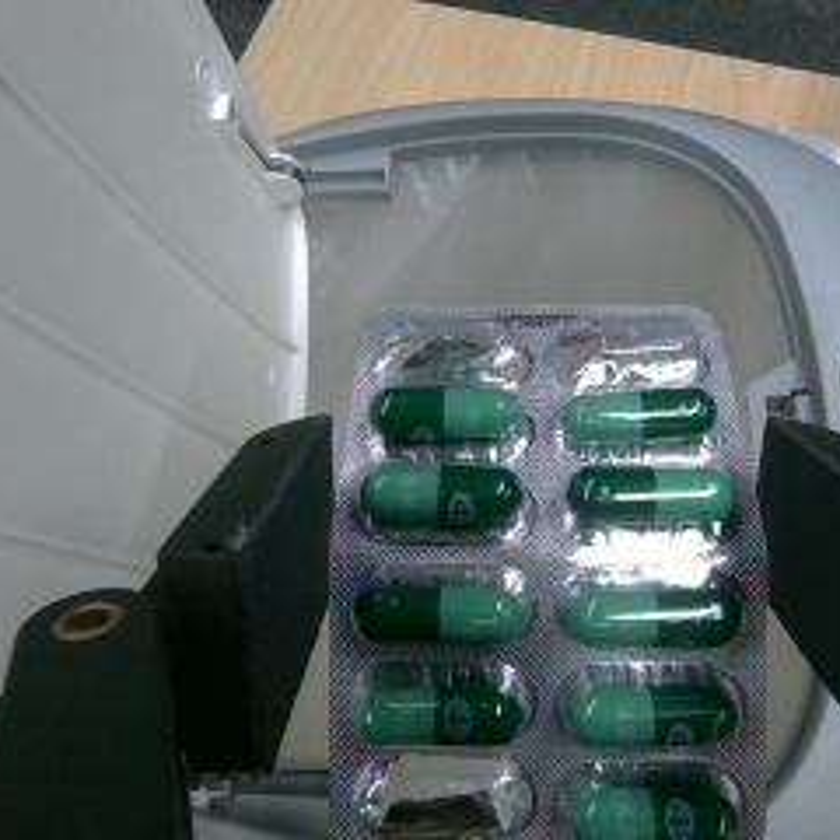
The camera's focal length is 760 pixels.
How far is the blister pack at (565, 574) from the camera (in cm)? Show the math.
Actual span ≈ 4.9 cm
Edges: (330, 574), (764, 574)
Apparent span = 764 − 330 = 434 px
Distance from the camera = focal length × actual span / apparent span = 760 × 4.9 / 434 = 8.6 cm
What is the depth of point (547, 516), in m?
0.087
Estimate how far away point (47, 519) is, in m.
0.121
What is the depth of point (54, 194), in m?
0.124
